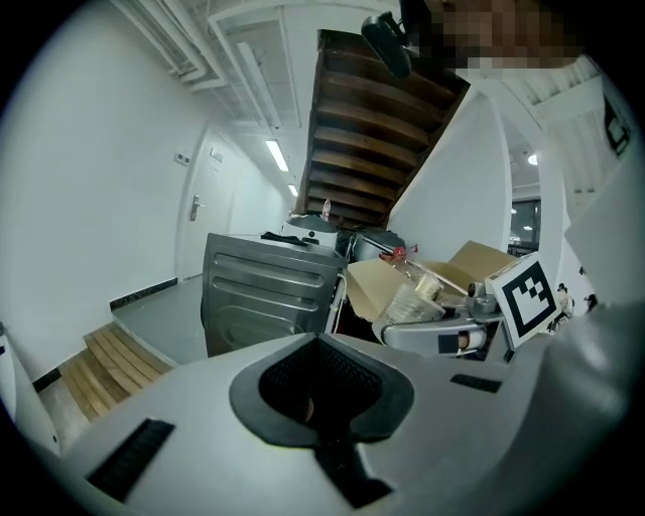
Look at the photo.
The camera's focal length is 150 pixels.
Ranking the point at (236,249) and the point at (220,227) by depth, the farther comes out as the point at (220,227).
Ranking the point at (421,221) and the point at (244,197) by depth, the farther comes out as the point at (244,197).
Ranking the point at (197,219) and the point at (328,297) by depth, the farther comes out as the point at (197,219).
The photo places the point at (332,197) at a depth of 213 cm.
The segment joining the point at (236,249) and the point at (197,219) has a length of 191 cm.
